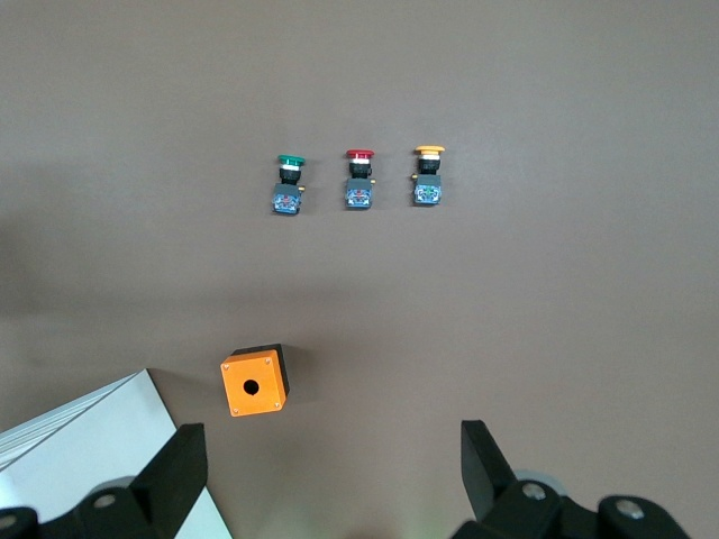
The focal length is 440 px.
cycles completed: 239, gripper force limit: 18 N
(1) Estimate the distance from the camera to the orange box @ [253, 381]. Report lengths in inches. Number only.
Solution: 23.7
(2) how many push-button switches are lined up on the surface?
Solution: There are three push-button switches.
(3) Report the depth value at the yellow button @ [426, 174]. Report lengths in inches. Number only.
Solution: 23.3
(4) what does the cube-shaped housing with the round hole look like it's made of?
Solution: Probably plastic
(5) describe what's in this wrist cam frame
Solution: Three push-button switches with green, red and yellow caps sit in a row on a plain grey-brown surface, with an orange and black box with a hole below them, a white object at lower left and black gripper fingers at the bottom.
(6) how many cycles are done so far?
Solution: 239 cycles have been completed.
